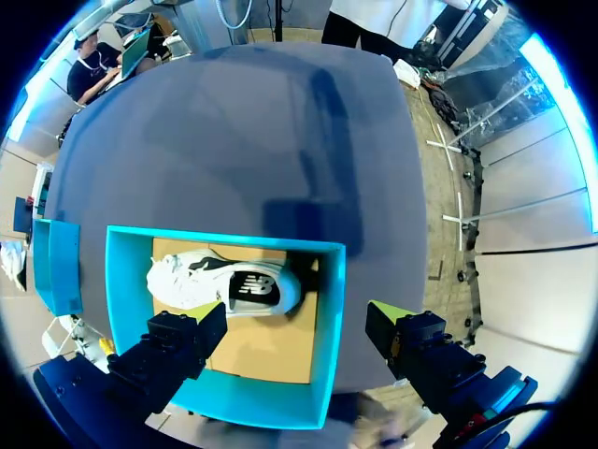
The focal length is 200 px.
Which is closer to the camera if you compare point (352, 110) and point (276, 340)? Point (276, 340)
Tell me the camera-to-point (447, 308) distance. Around 1.118 m
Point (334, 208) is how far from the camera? Around 0.370 m
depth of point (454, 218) Around 1.174 m
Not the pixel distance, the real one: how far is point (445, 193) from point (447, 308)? Around 0.896 m
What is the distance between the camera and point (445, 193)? Around 1.202 m
